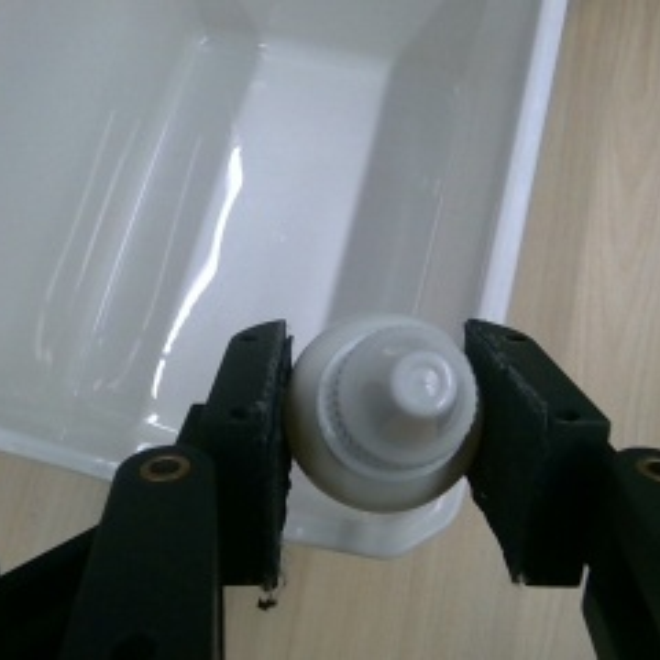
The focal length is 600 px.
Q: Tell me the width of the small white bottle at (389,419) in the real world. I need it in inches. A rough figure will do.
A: 1 in
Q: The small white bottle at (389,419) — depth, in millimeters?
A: 81 mm
